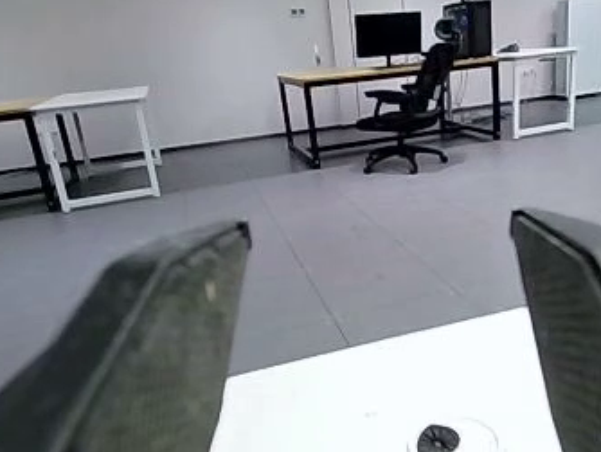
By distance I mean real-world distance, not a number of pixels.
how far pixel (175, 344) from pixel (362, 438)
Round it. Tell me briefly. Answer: Around 13 inches, point to point.
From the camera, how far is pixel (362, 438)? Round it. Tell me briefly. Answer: 15 inches.
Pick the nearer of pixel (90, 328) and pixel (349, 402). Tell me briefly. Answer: I'd say pixel (90, 328).
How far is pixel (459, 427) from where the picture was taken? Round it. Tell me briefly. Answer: That's 15 inches.
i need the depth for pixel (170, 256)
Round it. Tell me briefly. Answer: Close to 3 inches.
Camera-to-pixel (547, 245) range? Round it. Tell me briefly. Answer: 3 inches from the camera.
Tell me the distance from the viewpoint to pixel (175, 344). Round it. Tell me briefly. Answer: Pixel (175, 344) sits about 3 inches away.
